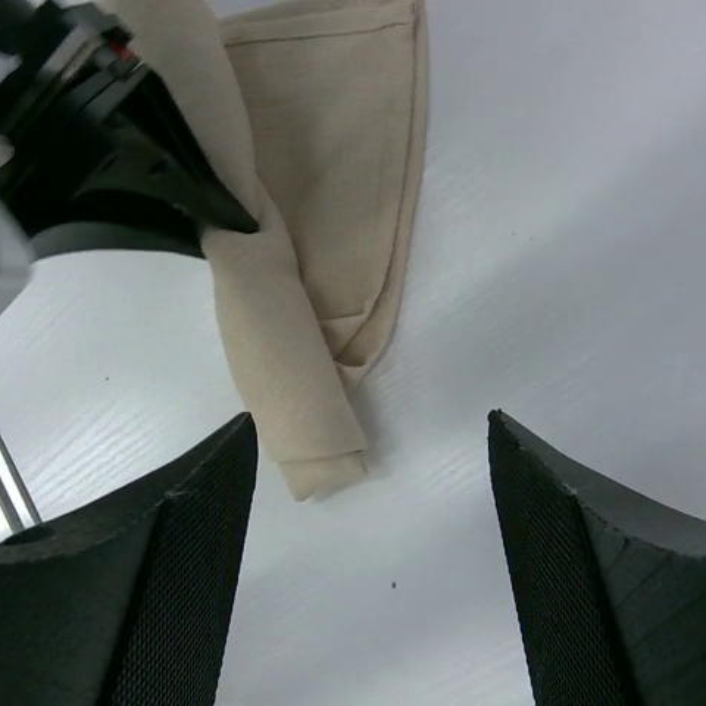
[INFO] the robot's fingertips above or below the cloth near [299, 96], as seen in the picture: below
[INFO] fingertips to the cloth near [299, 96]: 20.2 centimetres
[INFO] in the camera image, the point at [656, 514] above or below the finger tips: below
